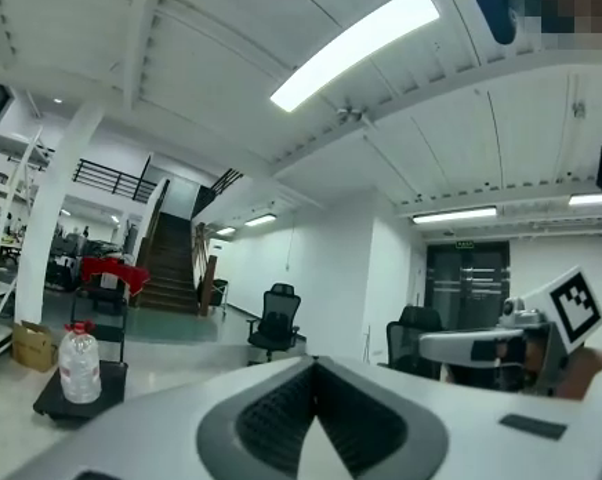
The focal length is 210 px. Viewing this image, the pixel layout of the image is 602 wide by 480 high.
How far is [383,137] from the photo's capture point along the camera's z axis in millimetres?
2116

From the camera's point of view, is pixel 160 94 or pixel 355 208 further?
pixel 355 208

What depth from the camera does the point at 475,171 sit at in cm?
214.9

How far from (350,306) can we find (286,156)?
233.4 centimetres

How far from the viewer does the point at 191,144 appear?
2.420 meters

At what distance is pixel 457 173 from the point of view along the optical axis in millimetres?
2309

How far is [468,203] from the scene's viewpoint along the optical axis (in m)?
2.572

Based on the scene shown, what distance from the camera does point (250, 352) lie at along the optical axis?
8.600 feet

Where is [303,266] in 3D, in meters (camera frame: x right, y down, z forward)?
(0.036, 0.509, 3.915)

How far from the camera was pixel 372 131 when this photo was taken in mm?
2077

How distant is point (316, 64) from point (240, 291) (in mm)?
5525

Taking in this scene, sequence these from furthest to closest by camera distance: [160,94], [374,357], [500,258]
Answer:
[500,258]
[374,357]
[160,94]

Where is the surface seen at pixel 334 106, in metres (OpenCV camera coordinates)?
(0.314, -1.316, 1.864)

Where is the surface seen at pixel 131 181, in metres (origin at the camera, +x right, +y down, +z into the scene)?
(-6.309, -2.272, 6.611)

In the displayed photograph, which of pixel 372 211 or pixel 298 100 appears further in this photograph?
pixel 372 211

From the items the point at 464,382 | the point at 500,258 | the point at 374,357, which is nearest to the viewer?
the point at 464,382

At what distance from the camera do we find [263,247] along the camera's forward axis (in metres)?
5.280

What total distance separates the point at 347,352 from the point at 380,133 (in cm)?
286.9

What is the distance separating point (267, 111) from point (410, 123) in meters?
1.493

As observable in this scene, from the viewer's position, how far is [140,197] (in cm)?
684.7

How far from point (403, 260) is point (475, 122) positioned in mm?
2611

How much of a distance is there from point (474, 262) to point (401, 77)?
426.8 cm

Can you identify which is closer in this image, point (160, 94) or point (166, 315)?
point (160, 94)
